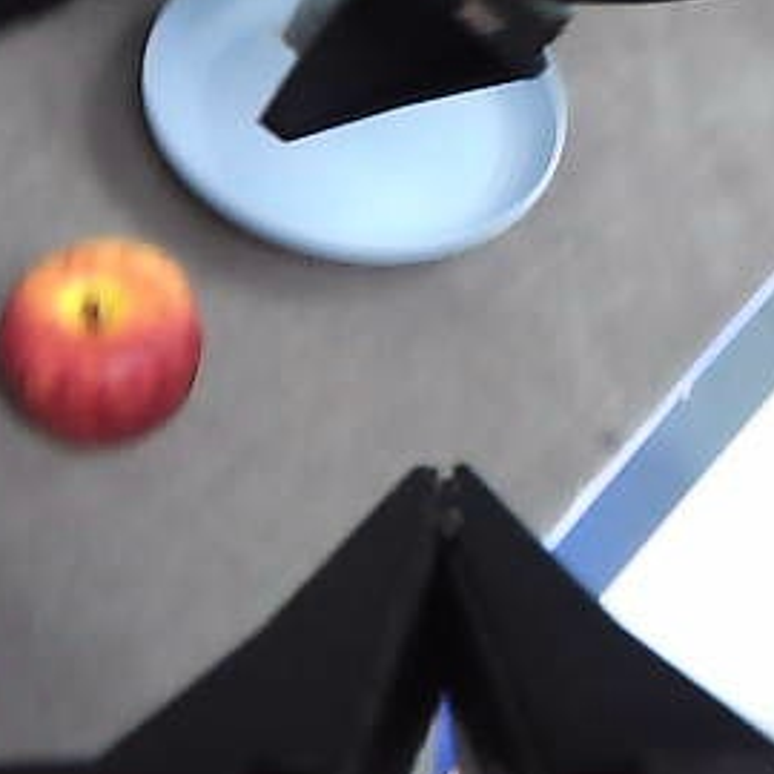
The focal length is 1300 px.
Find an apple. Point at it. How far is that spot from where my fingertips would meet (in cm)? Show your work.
Where the fingertips would meet: pixel (439, 508), depth: about 13.3 cm
Apple: pixel (98, 339), depth: about 49.2 cm
Ahead = object depth - fingertip depth = 49.2 - 13.3 = 35.9 cm
Right of the fingertips: about -12.9 cm
Down from the fingertips: about 0.9 cm
Distance = sqrt(ahead^2 + right^2 + down^2) = sqrt(35.9^2 + (-12.9)^2 + 0.9^2) = 38.2 cm
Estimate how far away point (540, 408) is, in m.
0.55
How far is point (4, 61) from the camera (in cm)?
60.0
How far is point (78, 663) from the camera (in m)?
0.46
